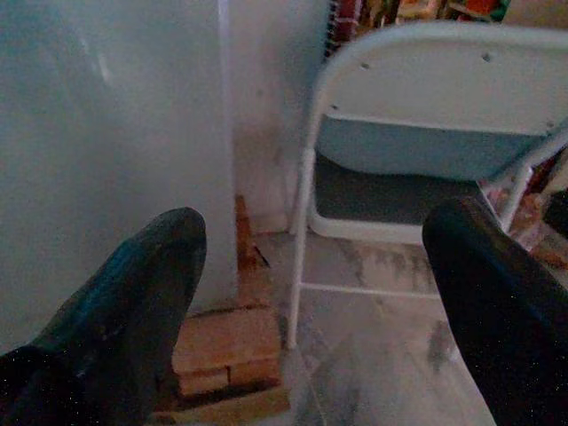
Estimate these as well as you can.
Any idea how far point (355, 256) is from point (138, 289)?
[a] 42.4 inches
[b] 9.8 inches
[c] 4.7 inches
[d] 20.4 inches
a

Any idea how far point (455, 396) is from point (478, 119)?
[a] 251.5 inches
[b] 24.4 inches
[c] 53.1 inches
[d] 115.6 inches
b

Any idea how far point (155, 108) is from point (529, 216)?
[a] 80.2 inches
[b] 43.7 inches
b

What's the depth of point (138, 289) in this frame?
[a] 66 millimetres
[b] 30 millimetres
a

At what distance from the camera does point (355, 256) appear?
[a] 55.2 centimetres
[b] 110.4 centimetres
b

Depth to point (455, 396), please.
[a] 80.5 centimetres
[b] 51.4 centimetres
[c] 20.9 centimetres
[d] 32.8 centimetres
a

